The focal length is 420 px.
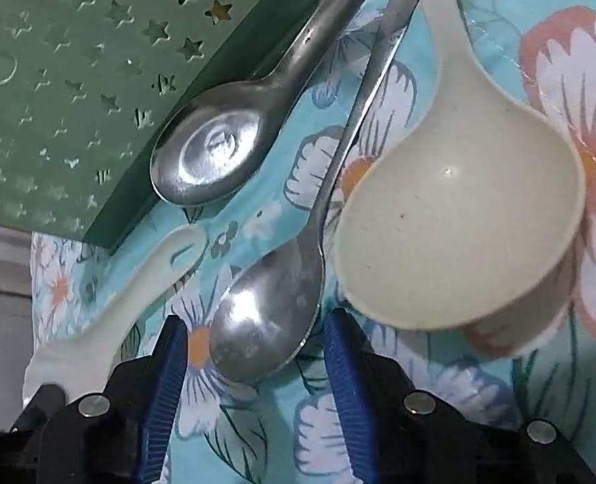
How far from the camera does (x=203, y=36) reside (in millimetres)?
146

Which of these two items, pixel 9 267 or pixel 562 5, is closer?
pixel 562 5

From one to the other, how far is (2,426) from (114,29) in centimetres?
165.0

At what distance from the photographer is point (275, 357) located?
0.125m

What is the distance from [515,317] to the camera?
8.4 cm

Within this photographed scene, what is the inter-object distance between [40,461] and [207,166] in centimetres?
12.4

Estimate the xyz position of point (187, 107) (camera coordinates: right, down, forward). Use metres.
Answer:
(-0.046, -0.057, 0.168)

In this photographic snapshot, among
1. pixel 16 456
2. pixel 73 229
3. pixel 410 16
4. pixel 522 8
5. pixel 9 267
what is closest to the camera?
pixel 16 456

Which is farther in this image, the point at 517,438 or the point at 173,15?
the point at 173,15

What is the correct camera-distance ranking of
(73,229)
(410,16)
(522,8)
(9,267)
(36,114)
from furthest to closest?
(9,267) > (73,229) > (36,114) > (410,16) > (522,8)

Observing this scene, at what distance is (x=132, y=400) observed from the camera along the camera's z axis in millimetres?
83

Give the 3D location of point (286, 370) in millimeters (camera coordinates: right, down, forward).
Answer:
(-3, 39, 124)

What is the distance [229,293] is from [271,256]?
0.85 inches

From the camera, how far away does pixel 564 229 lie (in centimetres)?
7.8

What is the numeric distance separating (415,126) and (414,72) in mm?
18

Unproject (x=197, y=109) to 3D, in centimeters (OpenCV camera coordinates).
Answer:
(-4.1, -5.5, 16.6)

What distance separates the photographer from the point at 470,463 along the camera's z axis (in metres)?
0.067

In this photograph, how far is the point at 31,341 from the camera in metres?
1.409

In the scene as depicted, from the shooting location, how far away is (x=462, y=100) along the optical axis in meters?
0.098

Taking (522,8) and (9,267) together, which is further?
(9,267)

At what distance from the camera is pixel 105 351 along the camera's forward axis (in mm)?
190

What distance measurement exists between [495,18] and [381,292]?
0.078 metres

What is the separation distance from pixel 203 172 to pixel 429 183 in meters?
0.091
